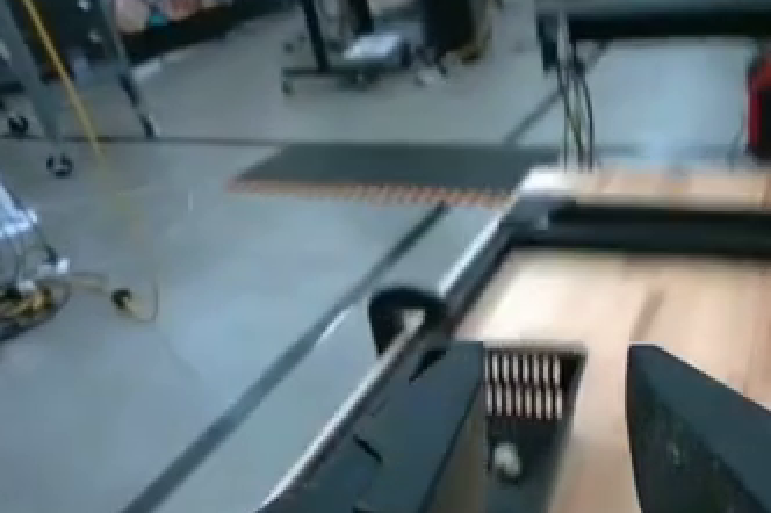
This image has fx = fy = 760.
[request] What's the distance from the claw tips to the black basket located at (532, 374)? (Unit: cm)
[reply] 38.7 cm.
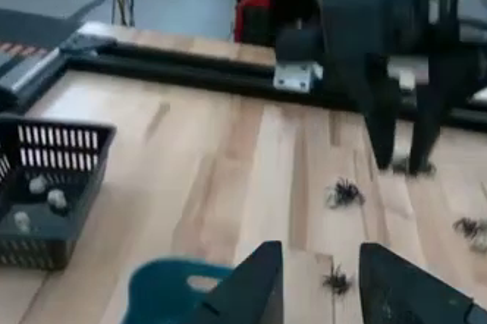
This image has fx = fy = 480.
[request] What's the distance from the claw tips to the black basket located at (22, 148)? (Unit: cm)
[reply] 43.3 cm.
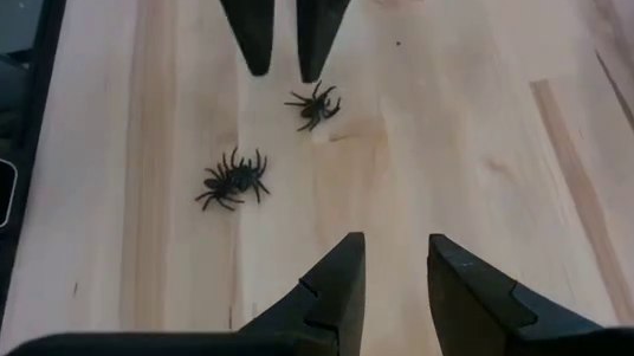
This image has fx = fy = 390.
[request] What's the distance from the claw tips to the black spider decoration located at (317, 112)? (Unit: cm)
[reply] 14.8 cm.
